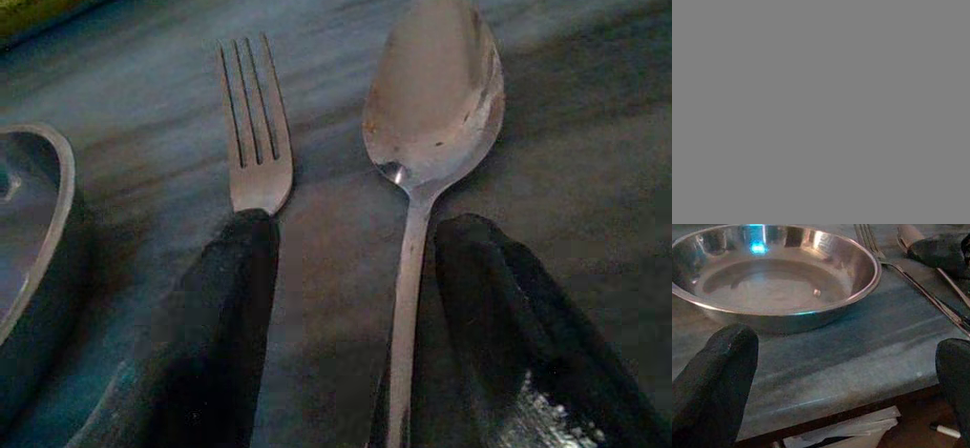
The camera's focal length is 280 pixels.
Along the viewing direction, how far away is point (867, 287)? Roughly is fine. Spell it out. eighteen centimetres
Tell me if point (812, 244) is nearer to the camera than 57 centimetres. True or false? true
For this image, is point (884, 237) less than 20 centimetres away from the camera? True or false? false
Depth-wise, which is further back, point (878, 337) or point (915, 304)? point (915, 304)
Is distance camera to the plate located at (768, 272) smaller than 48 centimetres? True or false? true
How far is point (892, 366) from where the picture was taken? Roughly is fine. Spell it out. seventeen centimetres
